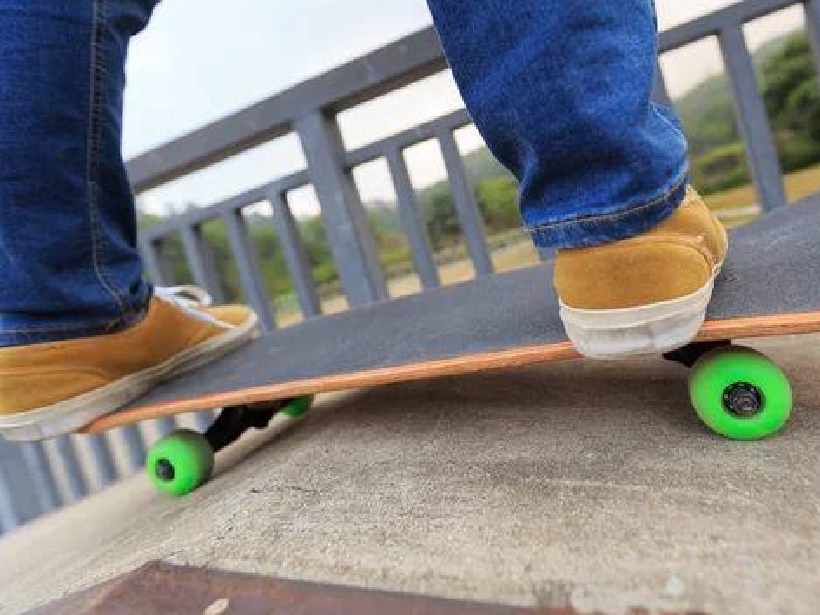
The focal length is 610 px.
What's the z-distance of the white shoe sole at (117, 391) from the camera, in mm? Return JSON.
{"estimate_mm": 600}
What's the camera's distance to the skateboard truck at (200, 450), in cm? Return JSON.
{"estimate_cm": 60.4}
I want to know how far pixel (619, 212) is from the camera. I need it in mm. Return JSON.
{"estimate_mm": 390}
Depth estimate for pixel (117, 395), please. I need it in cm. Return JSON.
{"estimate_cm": 59.9}
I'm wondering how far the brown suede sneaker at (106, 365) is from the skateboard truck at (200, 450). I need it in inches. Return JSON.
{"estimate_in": 4.8}
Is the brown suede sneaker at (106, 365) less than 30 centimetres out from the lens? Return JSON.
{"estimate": false}
